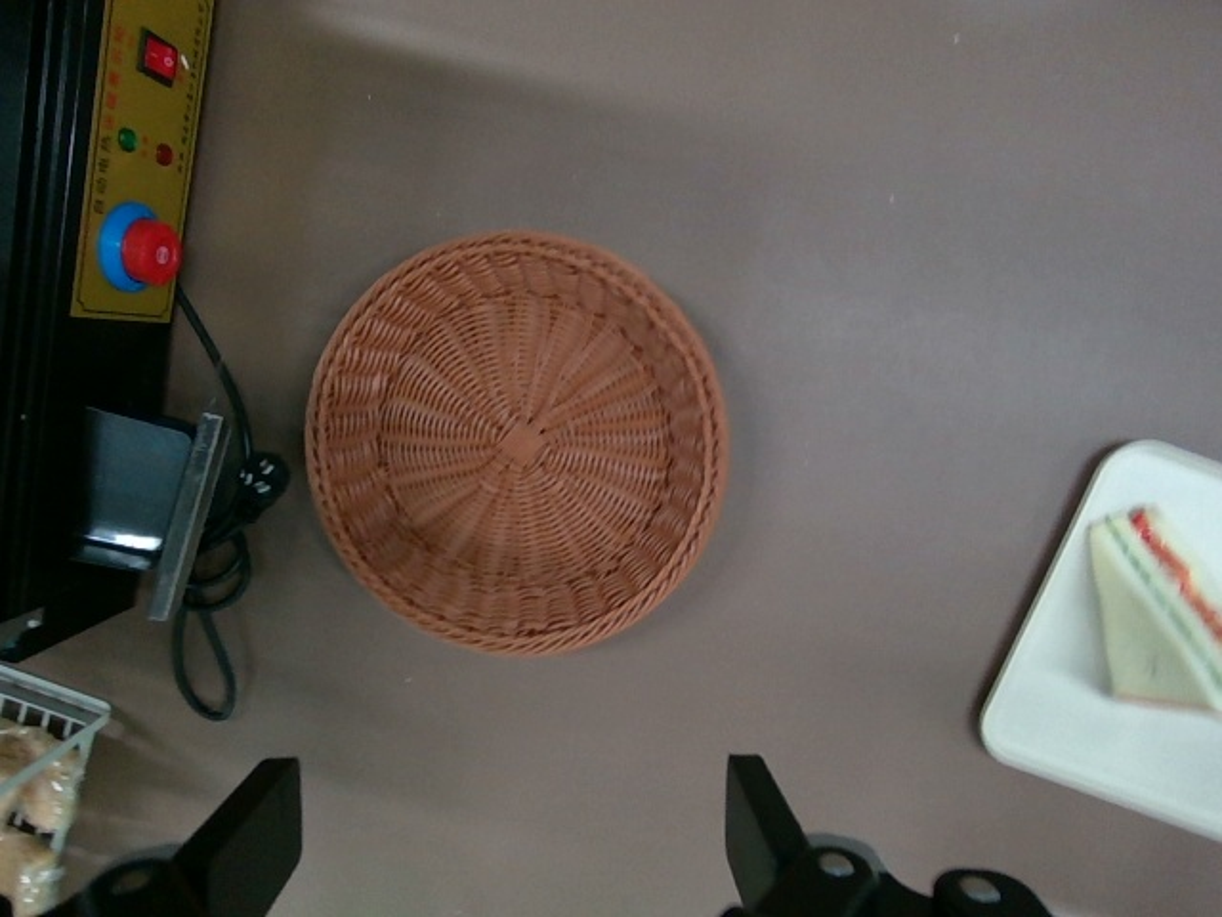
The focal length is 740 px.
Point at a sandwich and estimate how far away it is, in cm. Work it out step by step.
Position in the image: (1163, 614)
Edge pixels: (1150, 507), (1165, 705)
Span in pixels = √((1165 - 1150)² + (705 - 507)²) = 199 px
Actual span ≈ 14.2 cm
Depth = focal length × actual span / span in pixels = 740 × 14.2 / 199 = 52.8 cm
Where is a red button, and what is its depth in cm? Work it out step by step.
Position in the image: (142, 247)
Edge pixels: (146, 285), (155, 219)
Span in pixels = √((155 - 146)² + (285 - 219)²) = 67 px
Actual span ≈ 4.3 cm
Depth = focal length × actual span / span in pixels = 740 × 4.3 / 67 = 47.5 cm
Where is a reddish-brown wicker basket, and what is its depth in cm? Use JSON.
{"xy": [516, 440], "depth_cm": 53.6}
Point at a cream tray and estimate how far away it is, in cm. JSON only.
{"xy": [1087, 738], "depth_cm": 56.5}
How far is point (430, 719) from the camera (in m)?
0.59
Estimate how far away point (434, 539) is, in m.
0.55
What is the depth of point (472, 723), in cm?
59.1
